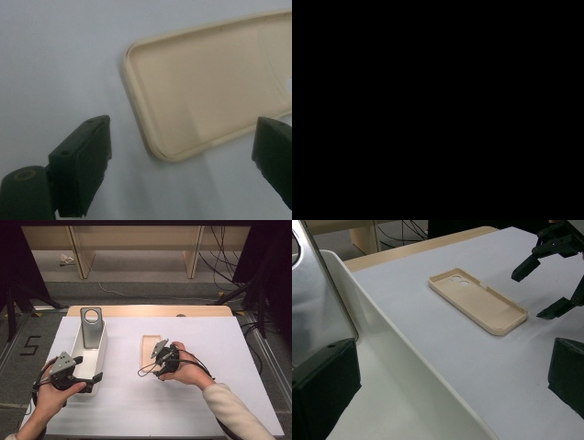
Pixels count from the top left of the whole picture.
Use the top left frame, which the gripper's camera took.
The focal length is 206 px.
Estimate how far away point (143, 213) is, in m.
0.128
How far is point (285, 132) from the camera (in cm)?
7.7
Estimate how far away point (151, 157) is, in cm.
13.5
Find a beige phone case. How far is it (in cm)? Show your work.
Position in the image: (228, 85)
Endpoints: (209, 25), (252, 131)
Apparent span = sqrt((252 - 209)^2 + (131 - 25)^2) = 114 px
Physical span ≈ 8.8 cm
Distance = focal length * physical span / apparent span = 206 * 8.8 / 114 = 15.9 cm
